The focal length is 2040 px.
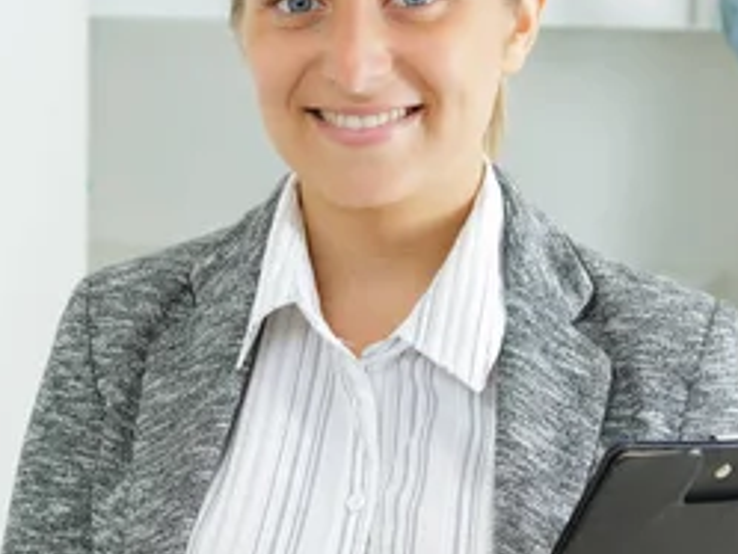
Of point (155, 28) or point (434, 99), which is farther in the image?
point (155, 28)

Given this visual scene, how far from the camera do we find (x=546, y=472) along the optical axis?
1.13m

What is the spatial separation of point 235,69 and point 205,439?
4.28 metres

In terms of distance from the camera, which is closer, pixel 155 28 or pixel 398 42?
pixel 398 42

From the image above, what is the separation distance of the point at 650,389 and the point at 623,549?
0.60 feet

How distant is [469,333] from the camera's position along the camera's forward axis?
1181 mm

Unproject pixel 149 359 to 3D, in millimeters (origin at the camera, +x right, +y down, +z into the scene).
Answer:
(-130, 49, 1216)

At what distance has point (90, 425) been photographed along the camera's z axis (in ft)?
3.93

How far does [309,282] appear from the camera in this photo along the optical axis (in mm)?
1221

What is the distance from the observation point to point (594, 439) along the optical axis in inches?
44.8

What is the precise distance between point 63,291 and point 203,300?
1.59 metres

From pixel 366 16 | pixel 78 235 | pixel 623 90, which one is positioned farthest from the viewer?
pixel 623 90

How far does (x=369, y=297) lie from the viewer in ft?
4.03

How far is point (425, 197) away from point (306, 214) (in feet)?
0.30

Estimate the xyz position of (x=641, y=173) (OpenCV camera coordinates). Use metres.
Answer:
(0.68, -0.26, 5.11)

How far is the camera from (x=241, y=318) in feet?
3.97

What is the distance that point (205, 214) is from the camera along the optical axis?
5432 mm

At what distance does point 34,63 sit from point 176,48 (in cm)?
276

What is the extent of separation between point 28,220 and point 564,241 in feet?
5.07

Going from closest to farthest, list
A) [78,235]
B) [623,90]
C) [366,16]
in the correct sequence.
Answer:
[366,16] → [78,235] → [623,90]

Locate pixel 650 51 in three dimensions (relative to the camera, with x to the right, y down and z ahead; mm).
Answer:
(700, -560, 5080)

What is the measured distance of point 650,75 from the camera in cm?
509
